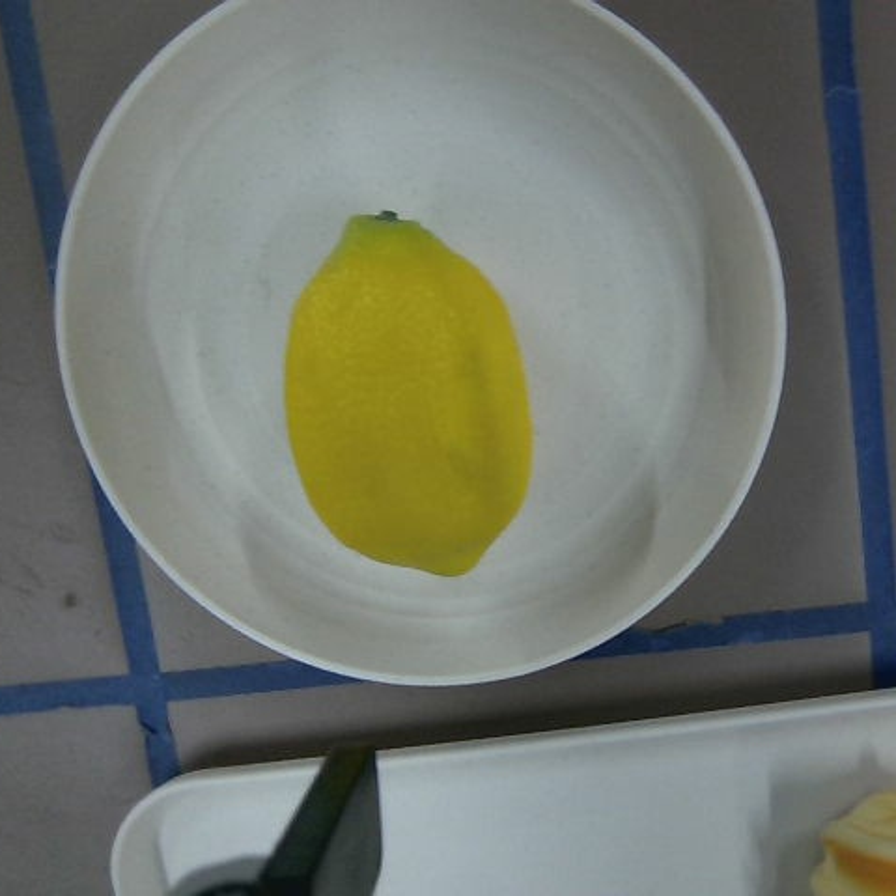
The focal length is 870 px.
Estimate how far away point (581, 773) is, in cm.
28.1
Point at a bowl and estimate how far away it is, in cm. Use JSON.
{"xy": [529, 129], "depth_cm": 24.7}
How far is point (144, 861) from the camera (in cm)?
28.2
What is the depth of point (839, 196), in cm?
25.5
